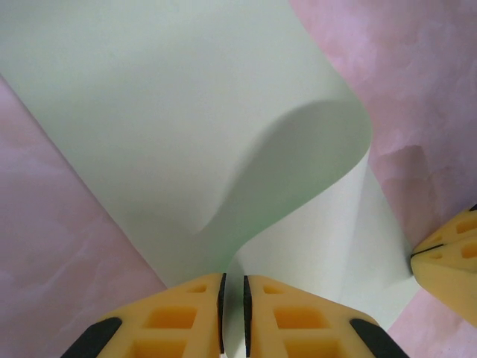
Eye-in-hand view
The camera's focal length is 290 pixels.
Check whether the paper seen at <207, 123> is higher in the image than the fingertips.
yes

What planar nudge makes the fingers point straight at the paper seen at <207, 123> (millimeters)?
left: 10 millimeters; up: 45 millimeters

